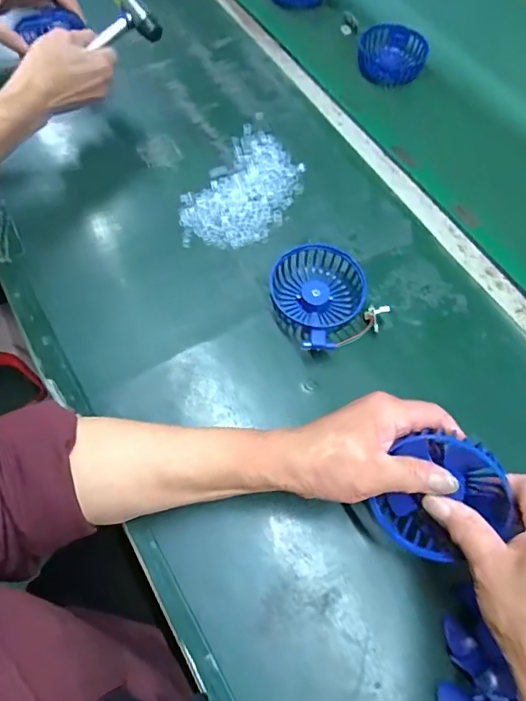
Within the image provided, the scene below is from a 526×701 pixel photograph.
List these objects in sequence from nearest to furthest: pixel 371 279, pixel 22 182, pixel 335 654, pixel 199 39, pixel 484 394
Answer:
1. pixel 335 654
2. pixel 484 394
3. pixel 371 279
4. pixel 22 182
5. pixel 199 39

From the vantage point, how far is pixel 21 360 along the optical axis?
879mm

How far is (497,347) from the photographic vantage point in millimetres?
461

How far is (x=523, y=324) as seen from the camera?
1.561 feet

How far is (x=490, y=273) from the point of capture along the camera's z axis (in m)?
0.500

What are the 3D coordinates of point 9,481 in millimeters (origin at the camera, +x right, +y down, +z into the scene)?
(-175, 90, 331)

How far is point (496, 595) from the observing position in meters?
0.271

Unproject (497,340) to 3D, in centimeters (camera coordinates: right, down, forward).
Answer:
(22.7, -1.0, 46.4)

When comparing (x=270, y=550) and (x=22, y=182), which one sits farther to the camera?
(x=22, y=182)

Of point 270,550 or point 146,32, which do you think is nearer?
point 270,550

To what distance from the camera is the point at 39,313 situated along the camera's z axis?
0.467 meters

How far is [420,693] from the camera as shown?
34.4cm

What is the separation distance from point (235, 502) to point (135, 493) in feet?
0.298

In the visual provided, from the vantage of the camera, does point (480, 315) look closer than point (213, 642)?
No

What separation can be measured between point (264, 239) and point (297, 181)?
86 mm

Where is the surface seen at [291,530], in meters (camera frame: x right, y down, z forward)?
(0.023, 0.146, 0.389)

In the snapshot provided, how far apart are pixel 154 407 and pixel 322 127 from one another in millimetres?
398

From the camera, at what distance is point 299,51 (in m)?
0.737

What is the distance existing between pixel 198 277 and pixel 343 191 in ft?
0.632

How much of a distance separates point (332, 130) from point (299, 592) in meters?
0.502

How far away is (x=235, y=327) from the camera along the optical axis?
471mm

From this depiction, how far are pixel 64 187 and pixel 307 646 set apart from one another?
1.704 feet

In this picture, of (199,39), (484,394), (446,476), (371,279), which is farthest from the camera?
(199,39)
